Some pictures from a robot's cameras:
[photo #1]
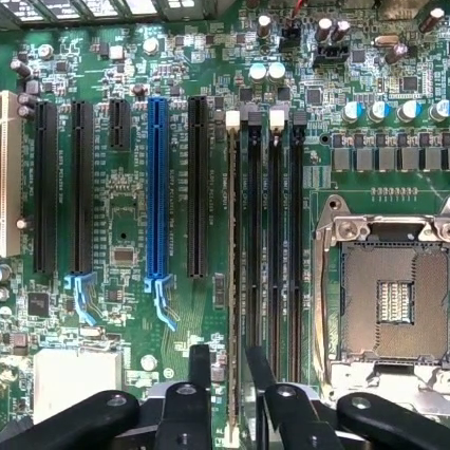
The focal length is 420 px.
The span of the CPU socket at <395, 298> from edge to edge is 4.8 cm.
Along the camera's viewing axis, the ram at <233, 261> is 20.9 cm out.
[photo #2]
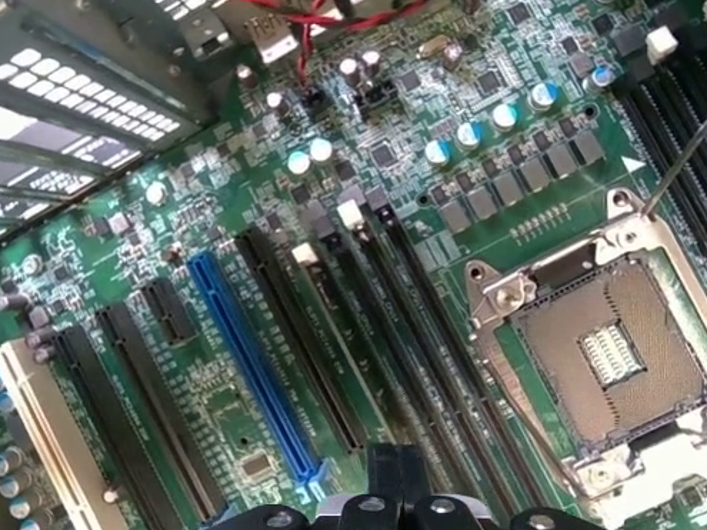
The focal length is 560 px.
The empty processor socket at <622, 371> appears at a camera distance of 20.0 cm.
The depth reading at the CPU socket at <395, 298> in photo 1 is 20.1 cm.
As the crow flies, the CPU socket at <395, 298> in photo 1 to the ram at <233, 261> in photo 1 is 8.0 cm.
